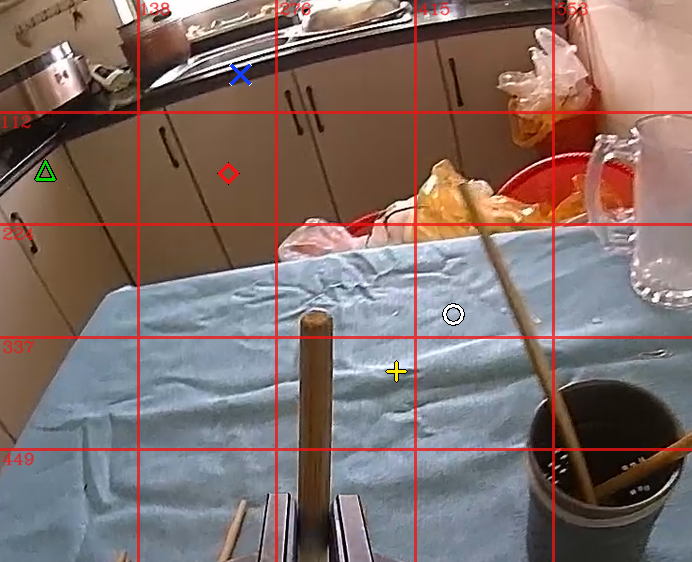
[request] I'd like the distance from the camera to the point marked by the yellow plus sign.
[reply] 46 centimeters
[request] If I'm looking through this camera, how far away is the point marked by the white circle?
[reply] 51 centimeters
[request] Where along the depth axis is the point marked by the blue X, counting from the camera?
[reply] 142 centimeters
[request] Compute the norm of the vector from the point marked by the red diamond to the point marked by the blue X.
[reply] 30 centimeters
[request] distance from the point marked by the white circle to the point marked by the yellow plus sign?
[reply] 9 centimeters
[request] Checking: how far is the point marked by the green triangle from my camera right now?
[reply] 145 centimeters
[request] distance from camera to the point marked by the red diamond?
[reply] 159 centimeters
